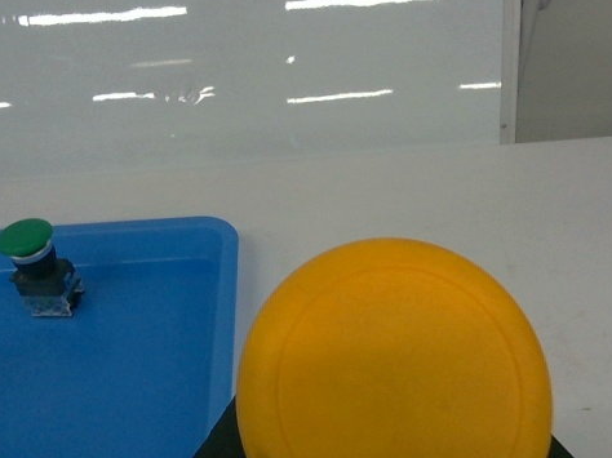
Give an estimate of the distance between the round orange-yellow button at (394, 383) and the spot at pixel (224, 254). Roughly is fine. 36 centimeters.
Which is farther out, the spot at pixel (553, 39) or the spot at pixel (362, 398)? The spot at pixel (553, 39).
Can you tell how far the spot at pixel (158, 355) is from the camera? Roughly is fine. 38 centimeters.
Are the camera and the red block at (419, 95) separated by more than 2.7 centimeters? I don't see the red block anywhere in the frame.
